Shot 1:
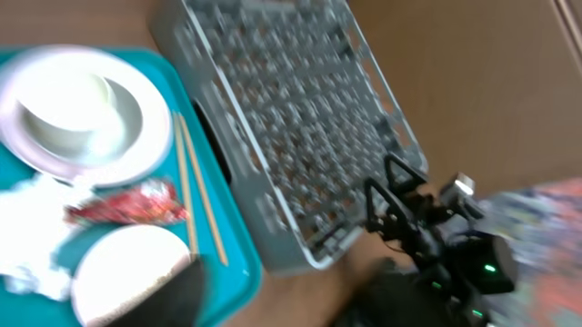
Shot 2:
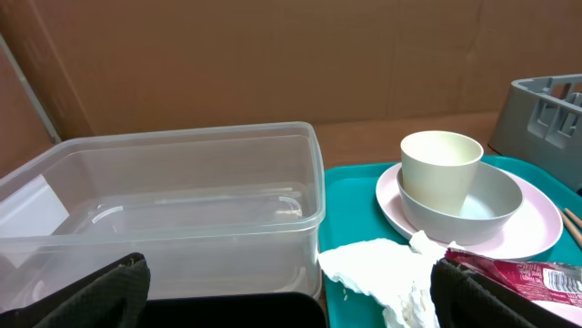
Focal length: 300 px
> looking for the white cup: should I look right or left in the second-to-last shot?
Left.
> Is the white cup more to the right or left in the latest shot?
Right.
